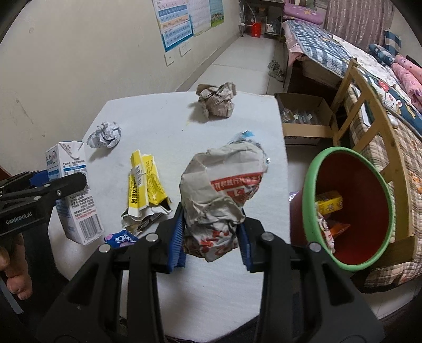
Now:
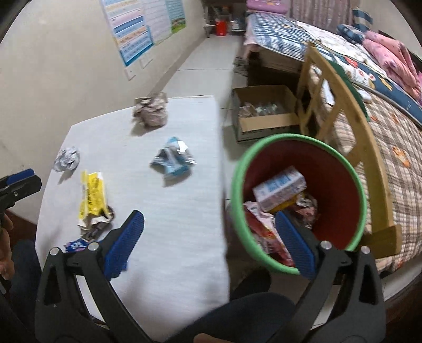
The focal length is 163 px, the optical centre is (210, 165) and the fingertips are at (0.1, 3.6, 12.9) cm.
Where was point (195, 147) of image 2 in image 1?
[265, 145]
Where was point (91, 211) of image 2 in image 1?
[150, 200]
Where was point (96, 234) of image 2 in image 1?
[146, 226]
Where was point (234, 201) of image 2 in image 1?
[309, 202]
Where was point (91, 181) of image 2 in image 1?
[146, 164]
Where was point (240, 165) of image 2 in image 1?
[314, 170]
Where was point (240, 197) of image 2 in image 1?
[314, 199]
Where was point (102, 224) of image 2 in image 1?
[156, 215]
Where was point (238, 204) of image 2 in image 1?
[313, 205]
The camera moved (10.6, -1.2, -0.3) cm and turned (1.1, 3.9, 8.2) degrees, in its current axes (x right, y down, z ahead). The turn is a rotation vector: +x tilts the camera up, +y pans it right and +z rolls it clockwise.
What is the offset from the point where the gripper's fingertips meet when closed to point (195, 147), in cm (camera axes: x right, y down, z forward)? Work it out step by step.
Same point in image 1: (265, 145)
Lens distortion: small
Without the rotation = (265, 145) rotated by (-1.1, -3.9, -8.2) degrees = (250, 142)
Shift in x = 250 − 195 = 55 px
Pixels from centre = 250 − 210 = 40 px
Depth = (focal length × move right − pixels from centre × move ahead) ÷ shift = (163 × 10.6 − 40 × (-0.3)) ÷ 55 = (1727.8 − (-12)) ÷ 55 = 1739.8 ÷ 55 = 31.6 cm
Right of the camera ≈ -2.8 cm
Down from the camera ≈ -3.6 cm
From the fingertips = (right, down, depth) − fingertips = (-2.8, -3.6, 31.6) − (0.1, 3.6, 12.9) = (-2.9, -7.2, 18.7) cm
Between the fingers? no
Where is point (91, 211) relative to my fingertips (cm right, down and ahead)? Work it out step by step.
Same point in image 1: (150, 200)
Lens distortion: too large to triangulate
Depth ≈ 20.6 cm
Right of the camera ≈ -19.4 cm
Down from the camera ≈ 7.4 cm
From the fingertips = (right, down, depth) − fingertips = (-19.4, 7.4, 20.6) − (0.1, 3.6, 12.9) = (-19.5, 3.8, 7.7) cm
Between the fingers? no
